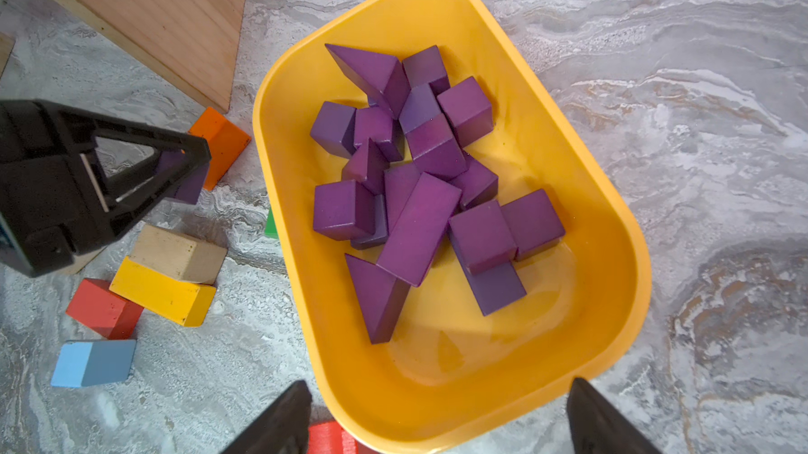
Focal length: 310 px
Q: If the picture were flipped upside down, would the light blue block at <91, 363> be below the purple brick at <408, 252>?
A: no
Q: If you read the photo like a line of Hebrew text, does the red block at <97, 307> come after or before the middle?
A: after
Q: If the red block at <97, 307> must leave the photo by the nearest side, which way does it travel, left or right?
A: left
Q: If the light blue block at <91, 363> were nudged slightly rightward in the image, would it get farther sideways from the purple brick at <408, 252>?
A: no
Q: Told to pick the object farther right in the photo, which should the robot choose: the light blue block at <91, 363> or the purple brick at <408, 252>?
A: the purple brick
